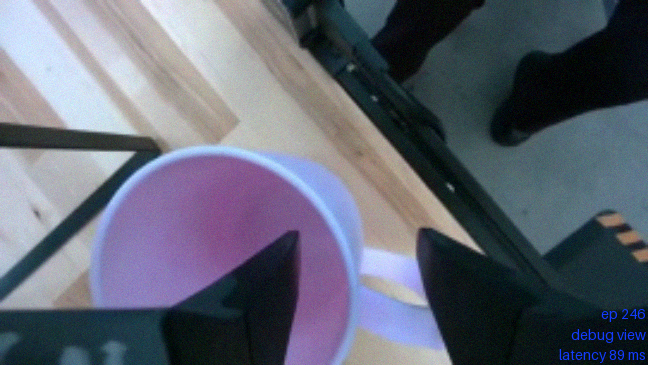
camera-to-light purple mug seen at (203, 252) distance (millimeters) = 153
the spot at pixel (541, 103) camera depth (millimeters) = 715
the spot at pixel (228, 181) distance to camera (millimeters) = 147
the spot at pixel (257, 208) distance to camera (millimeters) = 175
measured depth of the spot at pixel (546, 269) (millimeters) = 169
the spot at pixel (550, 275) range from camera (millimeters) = 169
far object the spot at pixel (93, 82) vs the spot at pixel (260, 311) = spot at pixel (93, 82)
